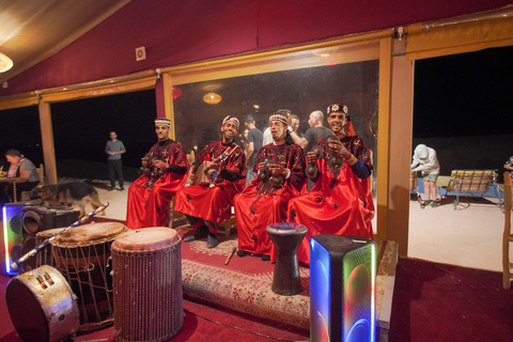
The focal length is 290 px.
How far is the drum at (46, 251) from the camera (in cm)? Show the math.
Edges: (53, 228), (53, 266)
True size ≈ 31.0 cm
Size in the image = 266 - 228 = 38 px
Distance = focal length * true size / size in the image = 290 * 31.0 / 38 = 236.6 cm
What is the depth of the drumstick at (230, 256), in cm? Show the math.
Edges: (235, 246), (225, 265)
True size ≈ 22.2 cm
Size in the image = sqrt((235 - 225)^2 + (265 - 246)^2) = 21 px
Distance = focal length * true size / size in the image = 290 * 22.2 / 21 = 306.6 cm
